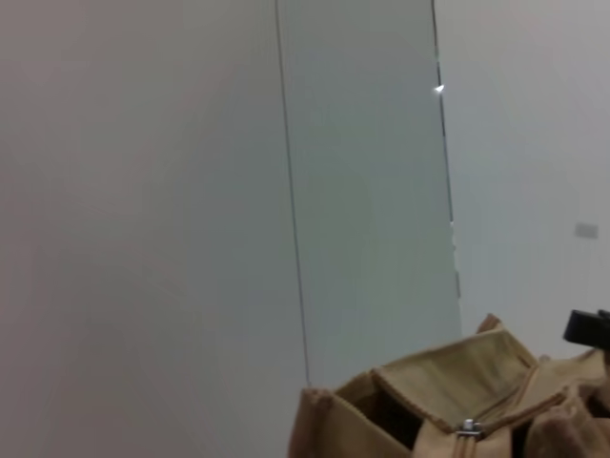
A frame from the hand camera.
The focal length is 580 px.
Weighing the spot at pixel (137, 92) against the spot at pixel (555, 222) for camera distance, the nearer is the spot at pixel (137, 92).
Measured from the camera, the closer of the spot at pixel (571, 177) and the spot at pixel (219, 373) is the spot at pixel (219, 373).
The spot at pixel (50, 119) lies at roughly 45.0 cm from the camera.
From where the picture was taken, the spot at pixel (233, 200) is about 59.5 cm away.
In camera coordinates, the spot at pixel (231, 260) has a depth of 59.0 cm.
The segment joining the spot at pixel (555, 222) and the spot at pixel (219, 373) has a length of 61.6 cm.
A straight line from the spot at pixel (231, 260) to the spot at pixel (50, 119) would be 21.8 cm long.
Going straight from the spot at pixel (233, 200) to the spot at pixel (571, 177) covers 58.0 cm.
